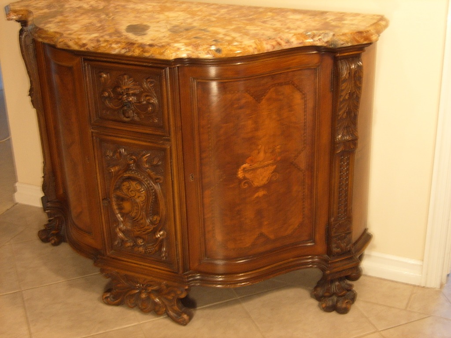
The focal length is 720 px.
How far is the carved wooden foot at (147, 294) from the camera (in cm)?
229.3
